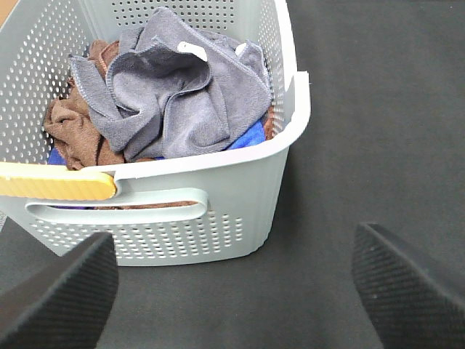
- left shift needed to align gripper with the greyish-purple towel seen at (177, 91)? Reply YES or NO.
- YES
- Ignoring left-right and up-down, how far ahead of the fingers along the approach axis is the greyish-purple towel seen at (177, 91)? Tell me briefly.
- The greyish-purple towel seen at (177, 91): 32.2 cm.
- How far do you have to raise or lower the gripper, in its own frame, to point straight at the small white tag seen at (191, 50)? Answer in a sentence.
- That's 4.5 cm up, gripper frame.
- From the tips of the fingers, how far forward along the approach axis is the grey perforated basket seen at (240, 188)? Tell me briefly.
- 11.7 cm.
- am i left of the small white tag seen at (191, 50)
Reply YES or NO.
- NO
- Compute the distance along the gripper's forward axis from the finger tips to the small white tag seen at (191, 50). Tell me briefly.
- Estimated 28.6 cm.
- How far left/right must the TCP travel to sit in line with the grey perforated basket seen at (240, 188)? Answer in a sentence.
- It's 0.8 cm to the right.
